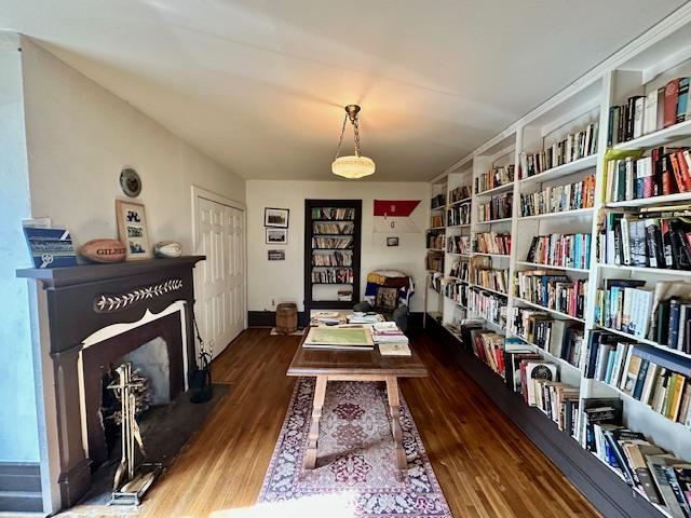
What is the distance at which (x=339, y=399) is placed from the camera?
2572mm

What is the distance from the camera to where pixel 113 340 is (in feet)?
6.03

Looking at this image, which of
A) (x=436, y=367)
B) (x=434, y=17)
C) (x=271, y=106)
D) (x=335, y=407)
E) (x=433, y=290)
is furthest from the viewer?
(x=433, y=290)

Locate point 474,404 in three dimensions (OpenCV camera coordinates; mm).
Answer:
(1121, 1262, 2535)

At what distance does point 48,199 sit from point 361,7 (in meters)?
1.77

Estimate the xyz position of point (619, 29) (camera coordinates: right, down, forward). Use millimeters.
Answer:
(1251, -1049, 1333)

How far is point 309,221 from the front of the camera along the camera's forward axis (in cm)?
462

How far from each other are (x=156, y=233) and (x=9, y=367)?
48.2 inches

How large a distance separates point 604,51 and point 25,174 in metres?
2.92

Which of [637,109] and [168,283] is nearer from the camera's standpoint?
[637,109]

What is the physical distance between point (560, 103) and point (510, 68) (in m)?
0.58

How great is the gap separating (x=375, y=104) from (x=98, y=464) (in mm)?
2864

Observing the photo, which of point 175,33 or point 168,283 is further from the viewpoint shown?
point 168,283

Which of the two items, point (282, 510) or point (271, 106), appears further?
point (271, 106)

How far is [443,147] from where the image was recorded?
2.99m

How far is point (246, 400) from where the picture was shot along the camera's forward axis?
2533 millimetres

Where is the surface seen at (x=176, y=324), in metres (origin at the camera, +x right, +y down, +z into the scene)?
(-1.48, 0.57, 2.56)

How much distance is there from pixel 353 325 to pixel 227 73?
1.91 m

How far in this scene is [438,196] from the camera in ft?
14.2

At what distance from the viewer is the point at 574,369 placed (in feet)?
6.16

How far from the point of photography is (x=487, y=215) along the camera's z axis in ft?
9.51

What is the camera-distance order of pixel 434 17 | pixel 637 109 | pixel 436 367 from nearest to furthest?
pixel 434 17 < pixel 637 109 < pixel 436 367

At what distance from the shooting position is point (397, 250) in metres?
4.77
